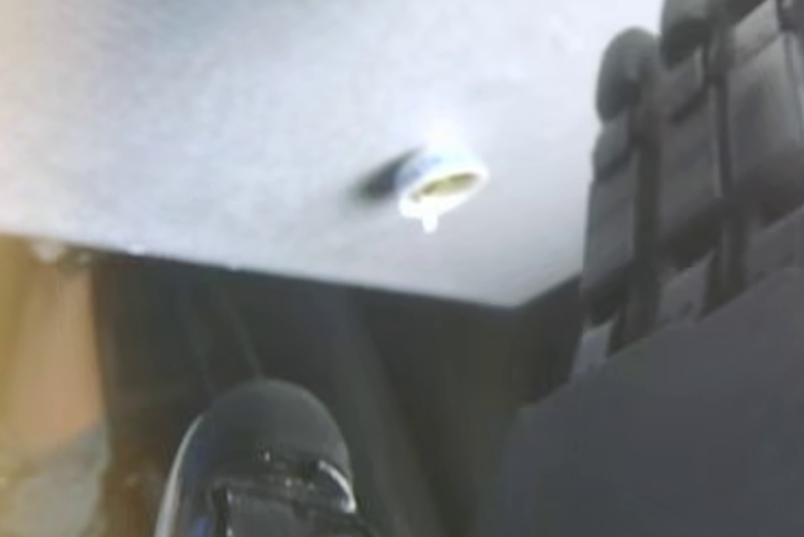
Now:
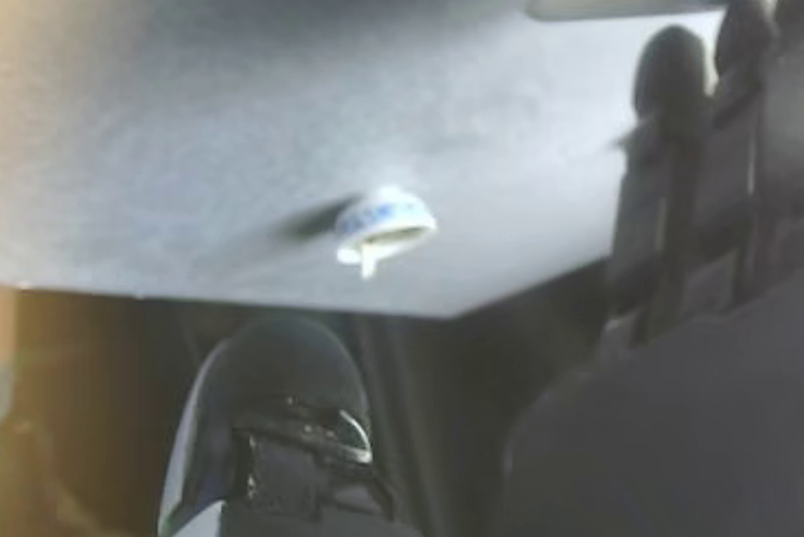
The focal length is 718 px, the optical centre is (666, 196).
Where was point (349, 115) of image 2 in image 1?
[395, 55]
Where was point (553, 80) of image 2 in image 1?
[569, 14]
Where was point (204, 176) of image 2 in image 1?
[280, 124]
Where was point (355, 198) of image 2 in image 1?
[415, 151]
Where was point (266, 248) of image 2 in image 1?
[341, 211]
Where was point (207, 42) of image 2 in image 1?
out of view
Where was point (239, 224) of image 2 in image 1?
[313, 183]
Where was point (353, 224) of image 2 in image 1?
[412, 176]
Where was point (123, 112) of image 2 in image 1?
[210, 52]
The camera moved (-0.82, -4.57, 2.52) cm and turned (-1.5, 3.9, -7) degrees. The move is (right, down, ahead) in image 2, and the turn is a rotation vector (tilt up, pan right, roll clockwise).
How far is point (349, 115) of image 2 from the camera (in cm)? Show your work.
Same point in image 1: (395, 55)
Lens distortion: small
With the camera's turn undone = (395, 55) rotated by (1.5, -3.9, 7) degrees = (357, -5)
Parallax in y = -5 − 115 = -120 px
Pixels from centre = -5 − 196 = -201 px
Depth = (focal length × move down − pixels from centre × move ahead) ÷ parallax = (718 × (-4.57) − (-201) × 2.52) ÷ (-120) = (-3281.26 − (-506.52)) ÷ (-120) = -2774.74 ÷ (-120) = 23.1 cm
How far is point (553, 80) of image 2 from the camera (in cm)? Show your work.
Same point in image 1: (569, 14)
Lens distortion: small
With the camera's turn undone = (569, 14) rotated by (1.5, -3.9, 7) degrees = (543, -22)
Parallax in y = -22 − 80 = -102 px
Pixels from centre = -22 − 196 = -218 px
Depth = (focal length × move down − pixels from centre × move ahead) ÷ parallax = (718 × (-4.57) − (-218) × 2.52) ÷ (-102) = (-3281.26 − (-549.36)) ÷ (-102) = -2731.9 ÷ (-102) = 26.8 cm
